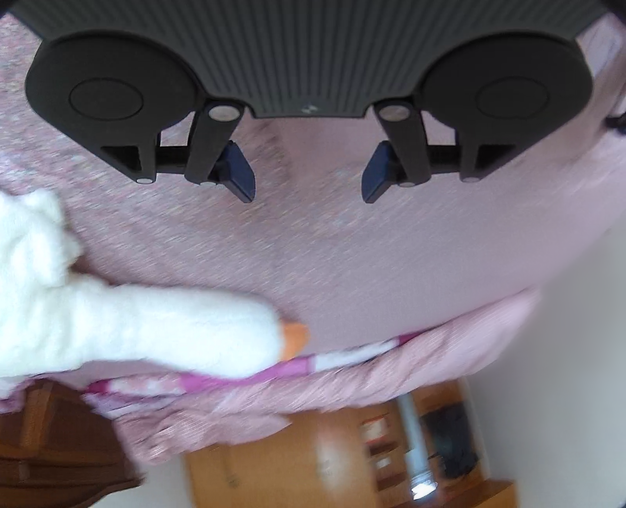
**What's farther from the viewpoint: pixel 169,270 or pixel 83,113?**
Pixel 169,270.

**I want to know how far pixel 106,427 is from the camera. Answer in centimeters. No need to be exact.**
103 centimeters.

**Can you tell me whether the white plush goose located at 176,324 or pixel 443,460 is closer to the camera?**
The white plush goose located at 176,324.

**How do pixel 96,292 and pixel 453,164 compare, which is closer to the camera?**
Pixel 453,164.

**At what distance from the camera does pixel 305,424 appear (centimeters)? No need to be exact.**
224 centimeters.

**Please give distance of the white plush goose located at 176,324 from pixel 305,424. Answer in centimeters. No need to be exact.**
232 centimeters.

